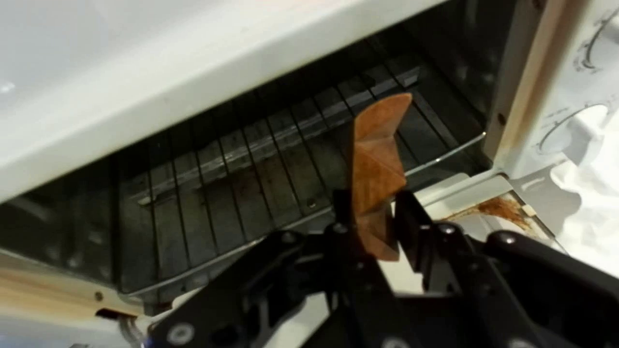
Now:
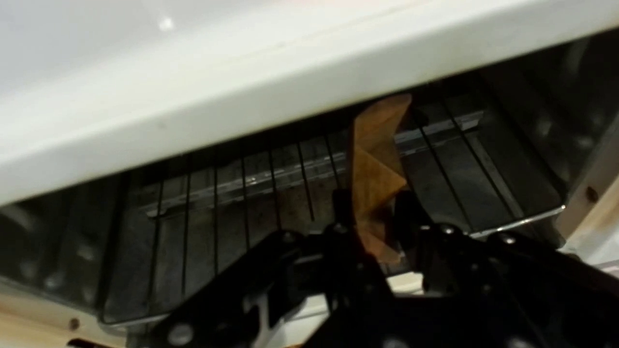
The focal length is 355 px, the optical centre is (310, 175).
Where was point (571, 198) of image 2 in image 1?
[489, 125]
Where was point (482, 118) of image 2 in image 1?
[420, 73]
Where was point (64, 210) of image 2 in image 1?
[69, 203]
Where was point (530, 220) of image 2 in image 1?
[461, 148]
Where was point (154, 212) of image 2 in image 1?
[147, 199]
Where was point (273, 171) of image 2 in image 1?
[249, 146]
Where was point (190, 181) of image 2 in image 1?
[175, 166]
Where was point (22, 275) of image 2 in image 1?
[48, 257]
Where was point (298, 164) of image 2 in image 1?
[269, 136]
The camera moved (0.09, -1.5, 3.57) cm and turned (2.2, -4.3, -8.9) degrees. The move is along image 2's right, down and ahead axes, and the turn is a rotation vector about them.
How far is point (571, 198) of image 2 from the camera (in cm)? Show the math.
In image 1: (489, 125)
Lens distortion: small
With the camera's turn undone = (489, 125) rotated by (-2.2, 4.3, 8.9) degrees = (528, 168)
Disparity in x = 528 - 571 = -43 px
Pixels from centre = 528 - 310 = 218 px
Depth = (focal length * move right - pixels from centre * move ahead) / disparity = (355 * 0.09 - 218 * 3.57) / (-43) = (31.95 - 778.26) / (-43) = -746.31 / (-43) = 17.4 cm
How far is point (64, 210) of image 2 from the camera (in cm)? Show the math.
In image 1: (69, 203)
Lens distortion: small
With the camera's turn undone = (69, 203) rotated by (-2.2, 4.3, 8.9) degrees = (103, 181)
Disparity in x = 103 - 64 = 39 px
Pixels from centre = 103 - 310 = -207 px
Depth = (focal length * move right - pixels from centre * move ahead) / disparity = (355 * 0.09 - (-207) * 3.57) / 39 = (31.95 - (-738.99)) / 39 = 770.94 / 39 = 19.8 cm
